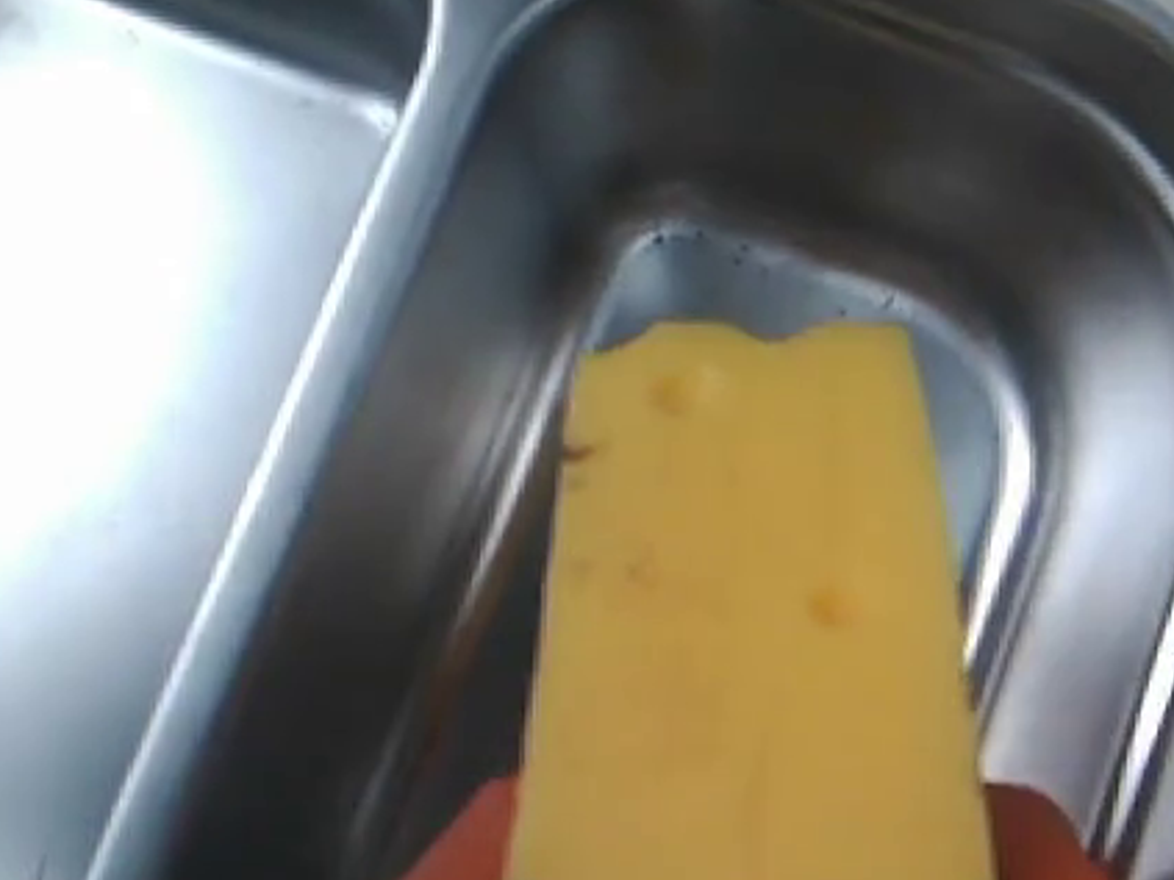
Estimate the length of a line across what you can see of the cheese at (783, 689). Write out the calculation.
Actual span ≈ 3.3 cm
Edge pixels: (534, 689), (970, 689)
Span in pixels = 970 − 534 = 436 px
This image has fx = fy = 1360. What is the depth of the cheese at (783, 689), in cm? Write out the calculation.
Distance from the camera = focal length × actual span ÷ span in pixels = 1360 × 3.3 ÷ 436 = 10.3 cm
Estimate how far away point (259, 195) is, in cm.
17.8
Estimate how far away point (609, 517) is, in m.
0.115
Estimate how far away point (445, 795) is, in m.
0.172
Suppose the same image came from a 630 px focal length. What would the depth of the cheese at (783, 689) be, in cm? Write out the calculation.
Distance from the camera = focal length × actual span ÷ span in pixels = 630 × 3.3 ÷ 436 = 4.8 cm
